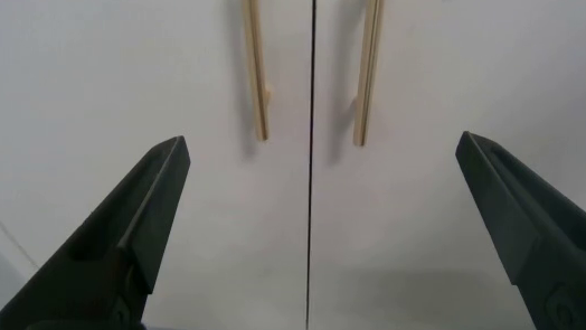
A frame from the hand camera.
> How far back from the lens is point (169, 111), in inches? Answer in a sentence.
Point (169, 111) sits about 12.7 inches away.
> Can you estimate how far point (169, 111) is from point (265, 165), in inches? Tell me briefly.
Somewhere around 4.0 inches.
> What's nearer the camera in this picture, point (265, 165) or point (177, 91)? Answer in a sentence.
Point (177, 91) is nearer the lens.
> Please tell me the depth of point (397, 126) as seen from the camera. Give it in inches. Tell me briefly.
Maybe 12.4 inches.
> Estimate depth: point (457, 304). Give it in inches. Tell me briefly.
Approximately 20.6 inches.
